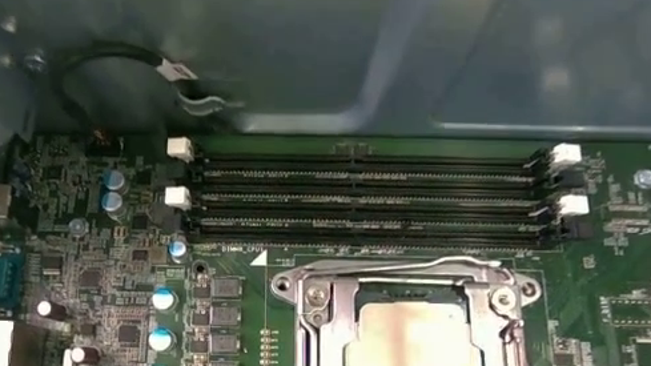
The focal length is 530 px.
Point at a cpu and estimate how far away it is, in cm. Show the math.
Location: (414, 362)
Endpoints: (344, 364), (479, 364)
Span in the image = 479 - 344 = 135 px
Physical span ≈ 4.9 cm
Distance from the camera = focal length × physical span / span in the image = 530 × 4.9 / 135 = 19.2 cm
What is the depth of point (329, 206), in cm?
20.9
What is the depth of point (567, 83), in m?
0.18
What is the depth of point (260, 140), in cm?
21.8
